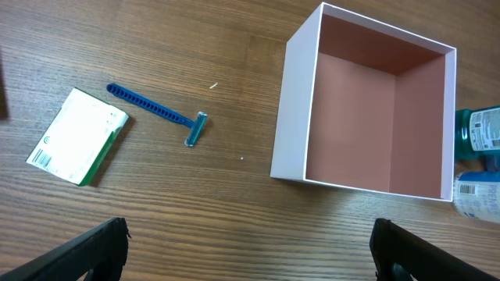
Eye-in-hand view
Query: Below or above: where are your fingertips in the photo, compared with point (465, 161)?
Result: below
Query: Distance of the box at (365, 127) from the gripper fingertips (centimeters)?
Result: approximately 32.9 cm
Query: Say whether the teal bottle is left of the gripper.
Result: no
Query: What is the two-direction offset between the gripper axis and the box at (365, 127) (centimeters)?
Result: right by 16.9 cm and down by 7.3 cm
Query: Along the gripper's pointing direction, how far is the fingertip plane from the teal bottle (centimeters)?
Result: approximately 26.9 cm
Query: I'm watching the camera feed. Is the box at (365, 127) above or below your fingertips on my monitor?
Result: above
